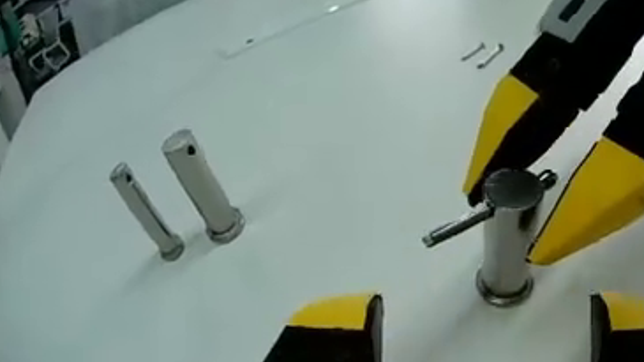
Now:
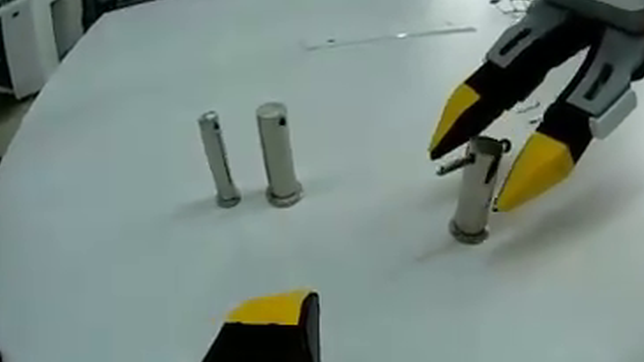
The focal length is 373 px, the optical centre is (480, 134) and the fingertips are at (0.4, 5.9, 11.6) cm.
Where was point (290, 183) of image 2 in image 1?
[226, 213]
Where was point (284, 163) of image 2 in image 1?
[211, 193]
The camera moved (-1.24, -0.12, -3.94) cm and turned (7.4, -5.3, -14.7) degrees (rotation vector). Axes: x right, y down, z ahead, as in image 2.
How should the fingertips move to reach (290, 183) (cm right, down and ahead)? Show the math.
In image 1: (226, 213)
Lens distortion: too large to triangulate
Depth by eye: about 21.5 cm
Right of the camera: about -12.1 cm
Down from the camera: about 3.1 cm
Offset = (right, down, depth) - fingertips = (-12.1, 3.1, 21.5) - (0.4, 5.9, 11.6) = (-12.5, -2.8, 9.9) cm
If I closed now, would that point be between the fingertips? no
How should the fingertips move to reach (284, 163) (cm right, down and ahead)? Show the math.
In image 1: (211, 193)
Lens distortion: too large to triangulate
Depth by eye: about 20.6 cm
Right of the camera: about -12.0 cm
Down from the camera: about 1.8 cm
Offset = (right, down, depth) - fingertips = (-12.0, 1.8, 20.6) - (0.4, 5.9, 11.6) = (-12.4, -4.1, 9.0) cm
If I closed now, would that point be between the fingertips? no
